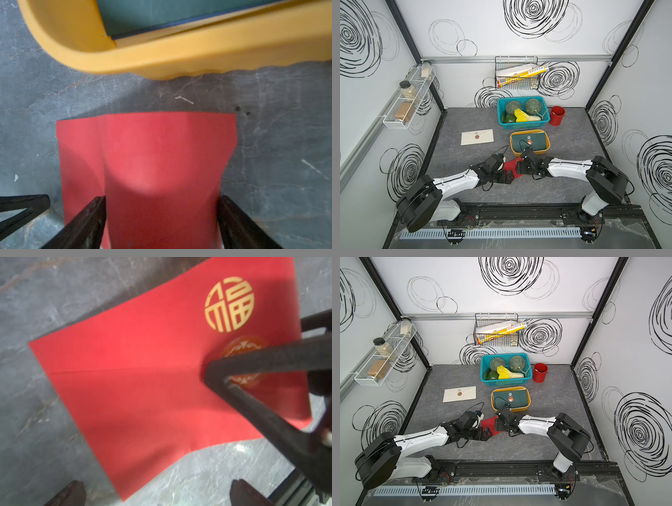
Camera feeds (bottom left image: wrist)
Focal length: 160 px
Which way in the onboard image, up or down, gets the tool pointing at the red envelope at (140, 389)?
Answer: Up.
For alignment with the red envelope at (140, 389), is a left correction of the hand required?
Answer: Yes.
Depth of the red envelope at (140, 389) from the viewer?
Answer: About 11 cm.
